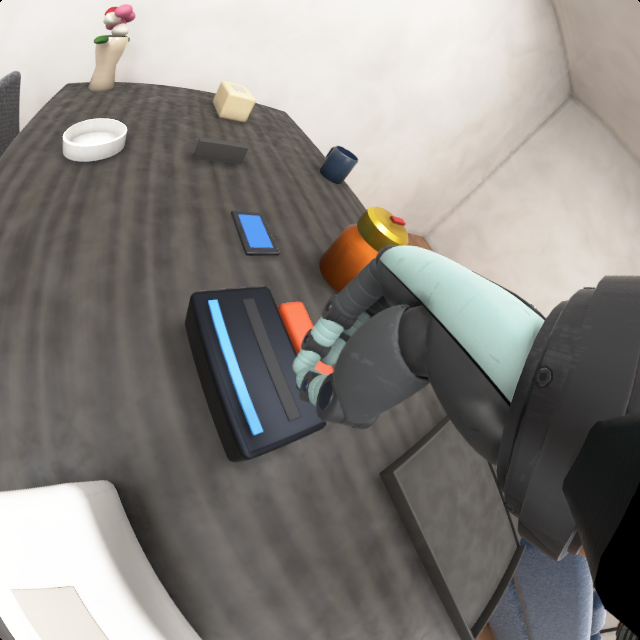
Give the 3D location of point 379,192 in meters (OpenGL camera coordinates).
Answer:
(0.508, 1.090, -2.113)

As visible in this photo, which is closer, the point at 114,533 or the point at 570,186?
the point at 114,533

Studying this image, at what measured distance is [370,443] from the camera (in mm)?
362

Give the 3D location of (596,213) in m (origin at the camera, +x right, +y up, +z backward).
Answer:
(2.747, 1.058, -1.537)

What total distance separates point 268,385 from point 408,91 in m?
1.890

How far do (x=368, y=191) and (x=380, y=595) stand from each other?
7.691ft

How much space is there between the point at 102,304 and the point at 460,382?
0.362 m

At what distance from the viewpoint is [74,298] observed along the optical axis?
238mm

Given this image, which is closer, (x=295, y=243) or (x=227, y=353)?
(x=227, y=353)

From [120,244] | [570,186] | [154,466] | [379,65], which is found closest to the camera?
[154,466]

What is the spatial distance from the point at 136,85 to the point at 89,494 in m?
1.195

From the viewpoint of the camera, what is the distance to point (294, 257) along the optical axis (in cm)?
48.4

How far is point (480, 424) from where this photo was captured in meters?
0.049

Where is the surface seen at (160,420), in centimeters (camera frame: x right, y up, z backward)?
(-16.9, -10.6, -24.0)

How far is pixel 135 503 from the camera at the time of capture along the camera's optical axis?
0.179 metres

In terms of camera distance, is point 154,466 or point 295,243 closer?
point 154,466

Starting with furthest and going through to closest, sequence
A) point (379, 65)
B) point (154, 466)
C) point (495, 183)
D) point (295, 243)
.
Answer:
1. point (495, 183)
2. point (379, 65)
3. point (295, 243)
4. point (154, 466)

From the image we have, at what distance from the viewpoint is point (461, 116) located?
1.508 m

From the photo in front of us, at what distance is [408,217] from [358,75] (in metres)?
1.783

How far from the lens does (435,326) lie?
0.067 m

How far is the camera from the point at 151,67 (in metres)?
0.624

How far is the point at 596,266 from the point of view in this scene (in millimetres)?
1653

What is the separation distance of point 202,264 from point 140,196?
0.190 meters
